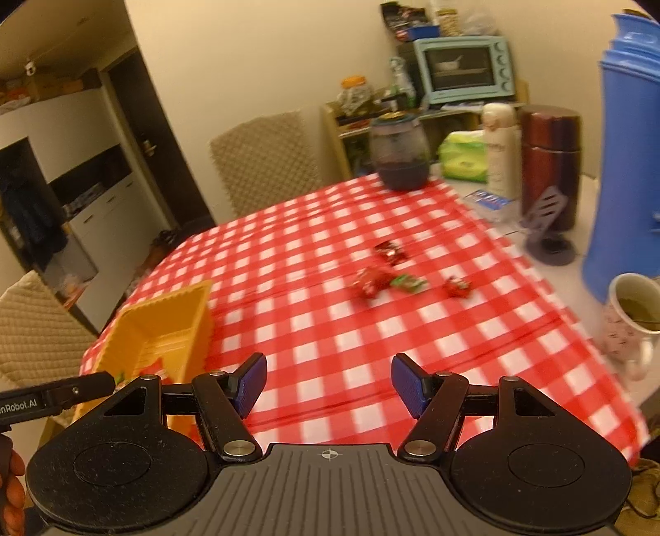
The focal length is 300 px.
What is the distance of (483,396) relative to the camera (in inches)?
3.19

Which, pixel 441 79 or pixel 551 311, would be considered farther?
pixel 441 79

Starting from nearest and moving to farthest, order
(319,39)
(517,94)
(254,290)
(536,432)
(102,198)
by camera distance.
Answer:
(536,432) < (254,290) < (517,94) < (319,39) < (102,198)

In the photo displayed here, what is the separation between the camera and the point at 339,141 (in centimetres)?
111.0

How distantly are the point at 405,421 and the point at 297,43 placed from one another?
1.54 m

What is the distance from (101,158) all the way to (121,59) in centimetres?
109.3

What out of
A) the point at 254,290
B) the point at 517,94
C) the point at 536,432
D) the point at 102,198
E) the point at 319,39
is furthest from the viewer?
the point at 102,198

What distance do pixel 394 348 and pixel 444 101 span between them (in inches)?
46.15

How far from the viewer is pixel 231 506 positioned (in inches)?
1.57

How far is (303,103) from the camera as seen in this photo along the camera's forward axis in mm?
1294

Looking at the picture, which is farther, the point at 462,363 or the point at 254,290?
the point at 254,290

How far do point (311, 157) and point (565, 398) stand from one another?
126.9 cm

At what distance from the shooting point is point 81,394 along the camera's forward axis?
0.16m

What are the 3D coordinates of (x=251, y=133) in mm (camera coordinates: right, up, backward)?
(-331, 647, -1180)

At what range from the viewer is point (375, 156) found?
630mm

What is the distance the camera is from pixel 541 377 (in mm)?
253

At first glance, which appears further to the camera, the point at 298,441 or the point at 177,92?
the point at 177,92

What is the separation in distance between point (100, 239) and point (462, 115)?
8.779 ft

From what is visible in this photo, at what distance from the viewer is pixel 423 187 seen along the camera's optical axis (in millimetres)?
636

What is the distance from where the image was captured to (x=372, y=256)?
0.49 metres

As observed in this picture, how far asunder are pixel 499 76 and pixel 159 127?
3087 millimetres

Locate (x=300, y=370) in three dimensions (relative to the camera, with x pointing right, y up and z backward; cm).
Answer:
(-3.3, -10.3, -35.9)

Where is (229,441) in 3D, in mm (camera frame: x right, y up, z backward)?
(-22, -34, -59)
